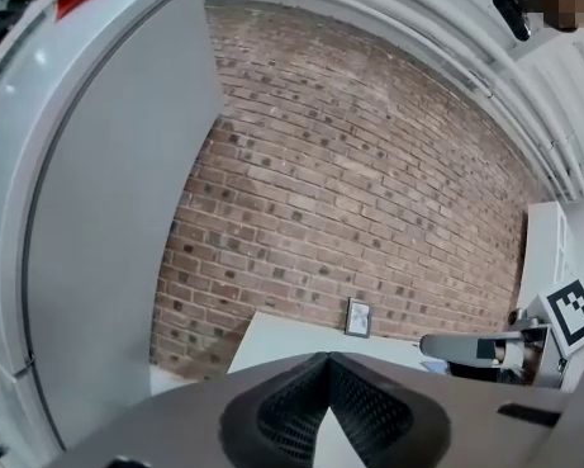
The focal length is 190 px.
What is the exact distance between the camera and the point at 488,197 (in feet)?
2.840

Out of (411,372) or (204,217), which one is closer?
(411,372)

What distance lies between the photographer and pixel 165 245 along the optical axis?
71.5 centimetres

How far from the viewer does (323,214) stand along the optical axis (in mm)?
769

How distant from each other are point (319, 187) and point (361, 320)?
1.899 ft

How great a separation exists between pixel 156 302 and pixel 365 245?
898mm

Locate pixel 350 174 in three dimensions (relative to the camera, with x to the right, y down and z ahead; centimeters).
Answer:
(24.4, -26.3, 79.6)

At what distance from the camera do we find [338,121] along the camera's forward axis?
81.7cm

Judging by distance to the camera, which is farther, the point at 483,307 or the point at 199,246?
the point at 483,307

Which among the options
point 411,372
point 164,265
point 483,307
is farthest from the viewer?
point 483,307

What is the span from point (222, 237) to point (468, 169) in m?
1.392

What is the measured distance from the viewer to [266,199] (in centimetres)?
75.9

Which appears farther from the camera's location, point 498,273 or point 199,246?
point 498,273

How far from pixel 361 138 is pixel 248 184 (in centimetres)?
54.3

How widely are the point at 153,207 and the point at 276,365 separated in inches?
24.54

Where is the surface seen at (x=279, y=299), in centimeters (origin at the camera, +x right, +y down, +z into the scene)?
(-5.4, 25.5, 72.3)

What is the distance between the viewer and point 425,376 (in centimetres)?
5.7

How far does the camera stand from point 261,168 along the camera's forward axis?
770 millimetres

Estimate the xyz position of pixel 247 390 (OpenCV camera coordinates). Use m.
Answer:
(-0.020, 0.060, 0.061)

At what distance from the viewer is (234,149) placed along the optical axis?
0.771m

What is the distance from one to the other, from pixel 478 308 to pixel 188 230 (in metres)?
1.611

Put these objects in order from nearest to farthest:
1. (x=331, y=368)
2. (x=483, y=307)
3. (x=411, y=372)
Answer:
1. (x=411, y=372)
2. (x=331, y=368)
3. (x=483, y=307)

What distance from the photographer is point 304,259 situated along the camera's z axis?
2.448 ft
